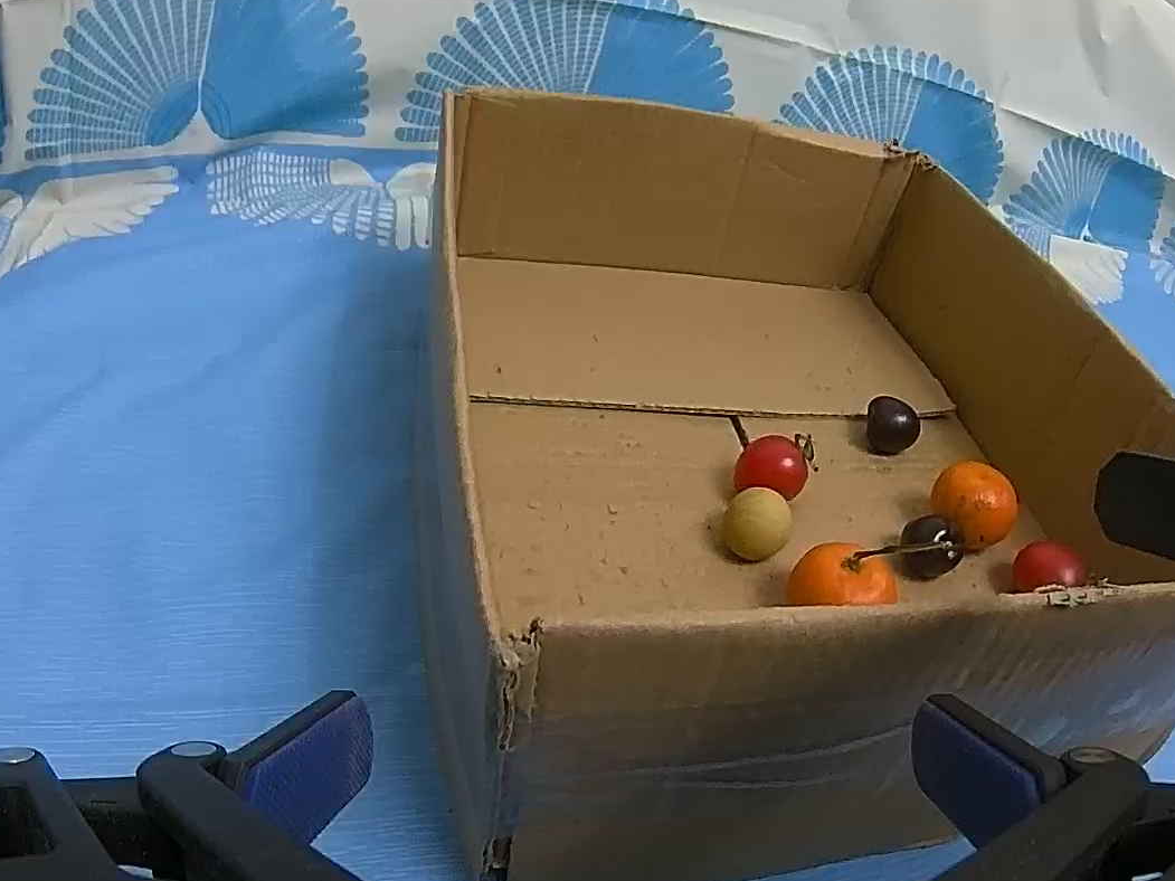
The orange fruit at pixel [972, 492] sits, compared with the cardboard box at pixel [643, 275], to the right in the photo.
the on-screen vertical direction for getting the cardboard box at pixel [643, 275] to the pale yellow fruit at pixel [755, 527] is down
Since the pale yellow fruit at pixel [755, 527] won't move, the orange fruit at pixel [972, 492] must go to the left in the image to meet it.
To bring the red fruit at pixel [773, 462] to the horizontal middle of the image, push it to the left.
